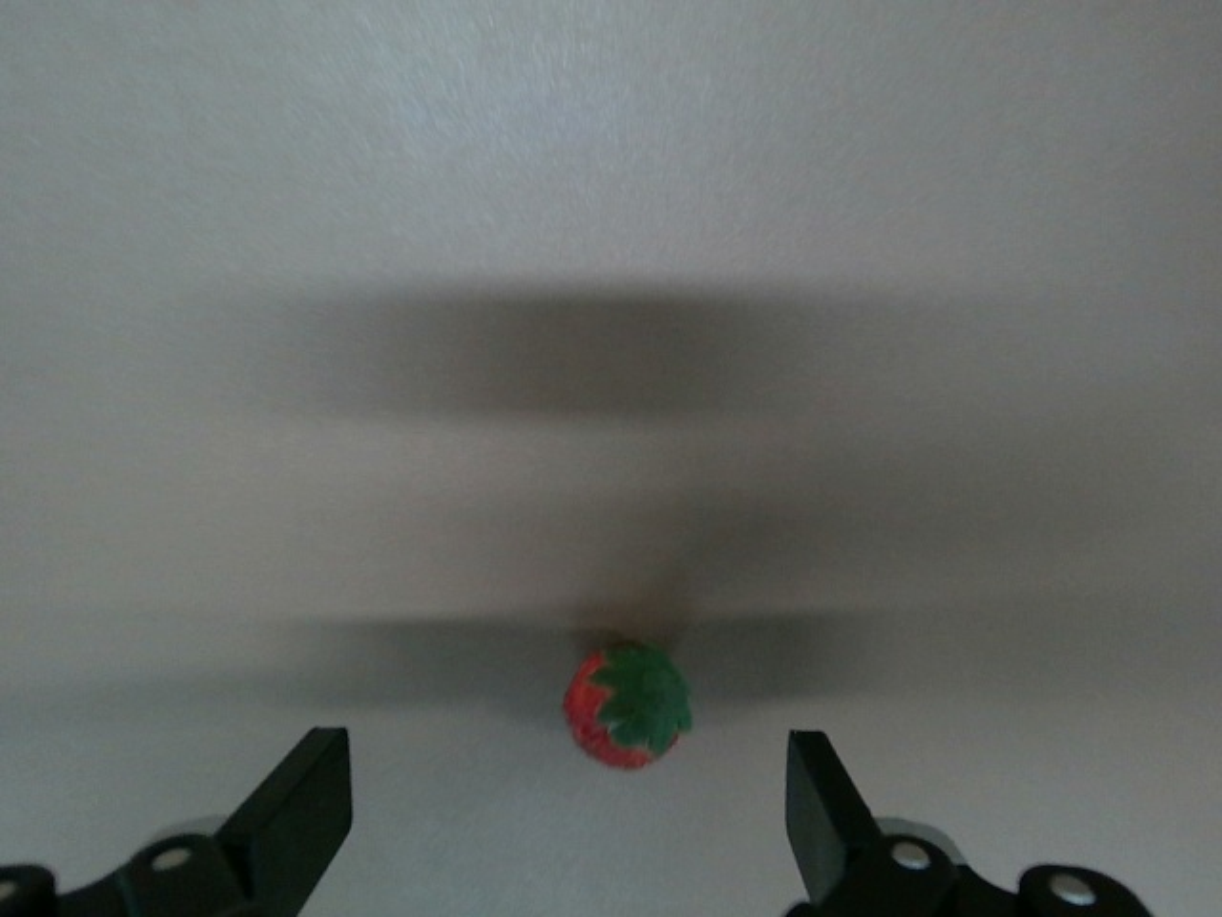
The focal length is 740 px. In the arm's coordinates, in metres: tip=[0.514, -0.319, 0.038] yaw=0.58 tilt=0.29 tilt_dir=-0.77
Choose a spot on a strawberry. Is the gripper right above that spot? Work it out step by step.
Strawberry: pixel (625, 702)
Going straight down, the gripper lands at: (569, 668)
Offset right in the picture ≈ 0.013 m
Offset up in the picture ≈ -0.002 m
Picture right, in the arm's axes = (cos(yaw), sin(yaw)) = (cos(0.58), sin(0.58)) = (0.836, 0.548)
Picture up, in the arm's axes = (-sin(yaw), cos(yaw)) = (-0.548, 0.836)
Move = offset right × picture right + offset up × picture up = 0.013 × (0.836, 0.548) + (-0.002) × (-0.548, 0.836) = (0.012, 0.005) m
Goal = tip + move = (0.514, -0.319) + (0.012, 0.005) = (0.526, -0.314) m
Distance to move = √(0.012² + 0.005²) = 0.013 m
Lined up (within 0.02 m)? 0.013 < 0.02, so yes
